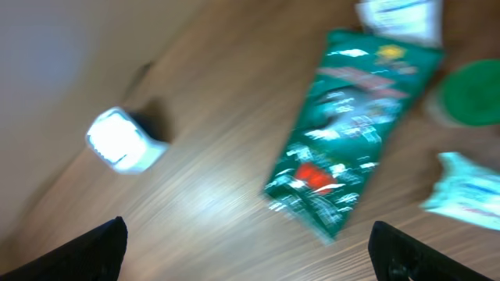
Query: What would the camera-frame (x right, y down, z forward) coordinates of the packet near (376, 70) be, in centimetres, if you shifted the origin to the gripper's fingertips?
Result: (17.3, -12.8, 24.5)
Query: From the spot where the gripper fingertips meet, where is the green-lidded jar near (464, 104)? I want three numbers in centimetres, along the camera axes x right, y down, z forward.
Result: (22.4, -7.1, 16.5)
